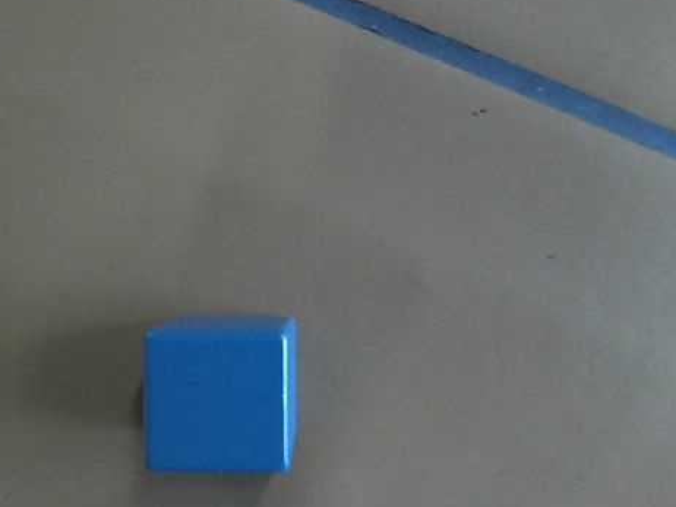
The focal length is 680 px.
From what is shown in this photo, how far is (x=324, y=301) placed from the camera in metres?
0.277

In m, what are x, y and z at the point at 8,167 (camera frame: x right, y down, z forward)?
(-0.137, -0.036, 0.276)

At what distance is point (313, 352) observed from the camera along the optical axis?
27.6 centimetres

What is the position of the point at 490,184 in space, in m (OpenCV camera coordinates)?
(0.062, -0.028, 0.280)

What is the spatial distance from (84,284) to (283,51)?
0.127 metres

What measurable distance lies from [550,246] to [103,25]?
0.205 m

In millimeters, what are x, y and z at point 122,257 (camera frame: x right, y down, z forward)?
(-90, 2, 277)

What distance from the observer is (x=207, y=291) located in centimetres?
27.7

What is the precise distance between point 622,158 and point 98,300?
223mm

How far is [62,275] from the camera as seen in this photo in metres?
0.276

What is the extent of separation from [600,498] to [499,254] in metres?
0.108

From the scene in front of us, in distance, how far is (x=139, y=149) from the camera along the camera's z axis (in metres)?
0.278

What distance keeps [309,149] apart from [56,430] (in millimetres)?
157

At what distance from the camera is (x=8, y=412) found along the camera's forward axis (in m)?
0.274

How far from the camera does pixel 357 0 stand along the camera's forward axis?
284 mm

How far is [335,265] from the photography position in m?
0.278

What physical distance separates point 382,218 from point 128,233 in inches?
4.15

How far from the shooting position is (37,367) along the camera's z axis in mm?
274
